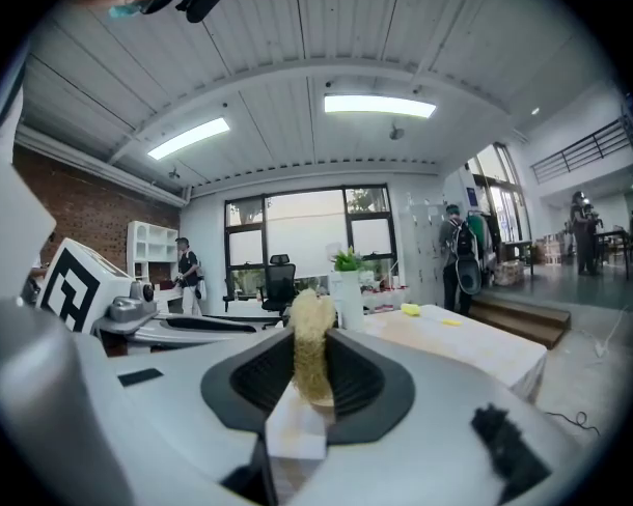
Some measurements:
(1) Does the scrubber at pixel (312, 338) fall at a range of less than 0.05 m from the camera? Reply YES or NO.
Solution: NO
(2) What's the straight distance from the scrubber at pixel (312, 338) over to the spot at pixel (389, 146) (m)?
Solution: 3.17 m
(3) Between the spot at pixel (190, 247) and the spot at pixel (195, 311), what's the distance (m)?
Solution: 1.39 m
